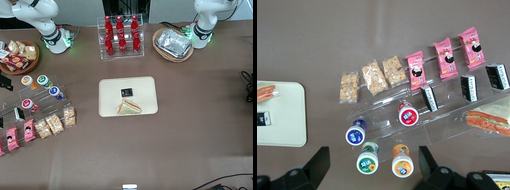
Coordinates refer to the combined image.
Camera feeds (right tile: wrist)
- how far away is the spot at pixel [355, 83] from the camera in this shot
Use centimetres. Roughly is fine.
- Close to 55 centimetres.
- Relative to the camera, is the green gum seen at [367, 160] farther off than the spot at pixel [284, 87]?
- No
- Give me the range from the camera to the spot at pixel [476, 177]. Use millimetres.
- The spot at pixel [476, 177] sits about 88 millimetres away.
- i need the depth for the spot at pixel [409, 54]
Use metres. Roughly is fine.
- Looks like 0.56 metres.
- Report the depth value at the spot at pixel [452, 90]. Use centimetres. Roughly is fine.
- 58 centimetres from the camera.
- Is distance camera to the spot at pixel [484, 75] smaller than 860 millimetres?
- Yes
